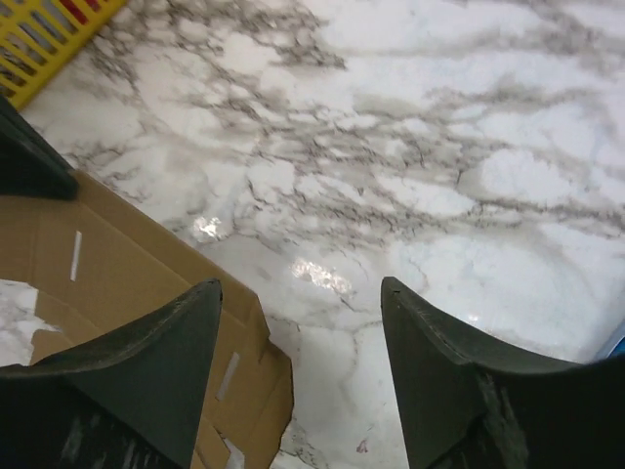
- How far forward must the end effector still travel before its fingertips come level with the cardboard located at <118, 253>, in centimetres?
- 5.3 cm.
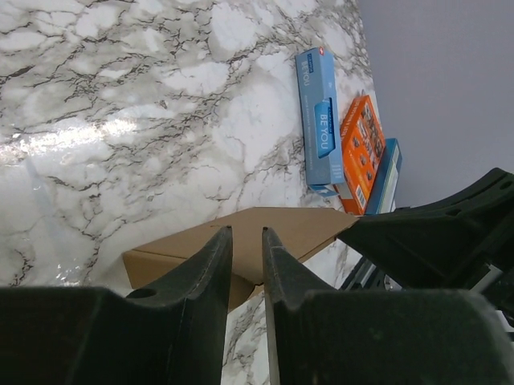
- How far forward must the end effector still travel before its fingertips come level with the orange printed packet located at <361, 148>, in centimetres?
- 26.5 cm.
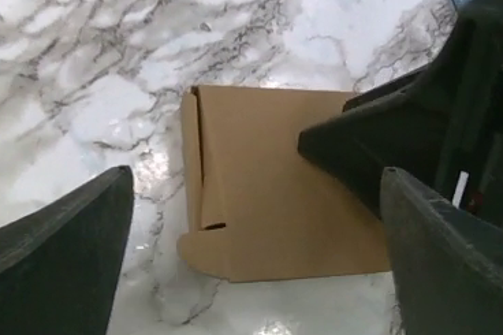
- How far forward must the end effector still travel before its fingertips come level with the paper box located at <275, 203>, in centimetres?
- 4.3 cm.
